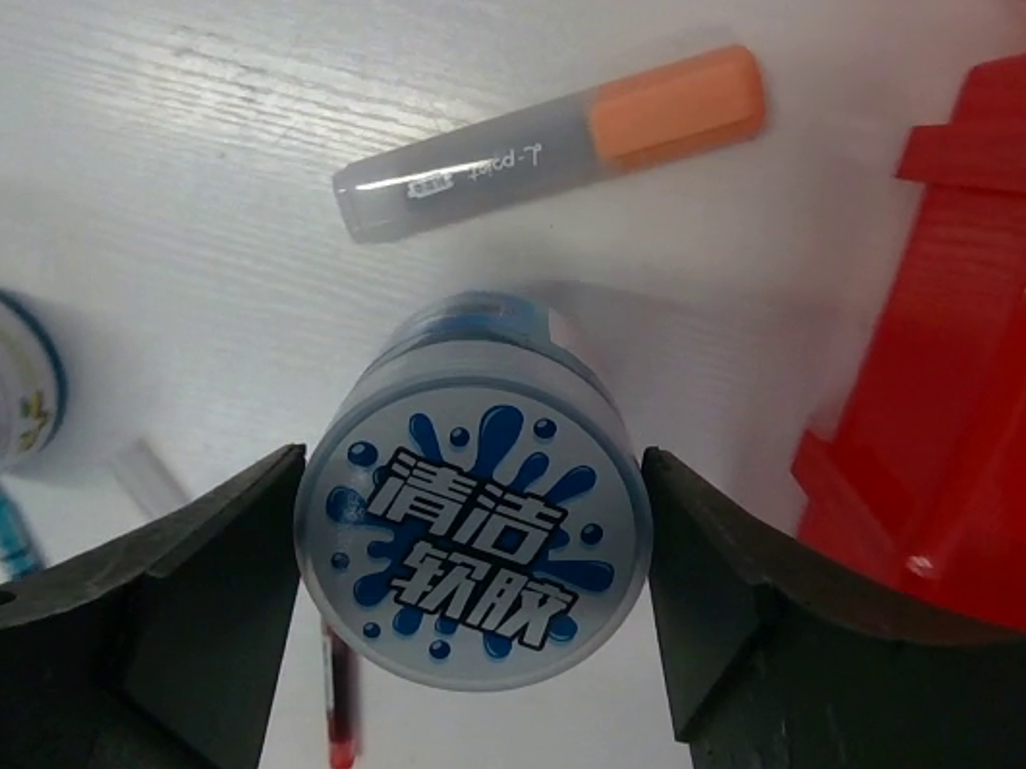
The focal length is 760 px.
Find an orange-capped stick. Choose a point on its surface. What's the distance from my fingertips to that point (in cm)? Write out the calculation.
Where the fingertips would meet: at (473, 467), depth ≈ 14.9 cm
Orange-capped stick: at (683, 109), depth ≈ 19.3 cm
Forward = object depth - fingertip depth = 19.3 - 14.9 = 4.4 cm
Right of the fingertips ≈ 5.2 cm
Down from the fingertips ≈ -8.6 cm
Distance = sqrt(forward^2 + right^2 + down^2) = sqrt(4.4^2 + 5.2^2 + (-8.6)^2) = 11.0 cm
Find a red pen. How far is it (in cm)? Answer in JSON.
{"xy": [342, 688], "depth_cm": 26.7}
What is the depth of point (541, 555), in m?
0.131
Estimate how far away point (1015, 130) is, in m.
0.154
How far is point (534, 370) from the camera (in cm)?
12.6
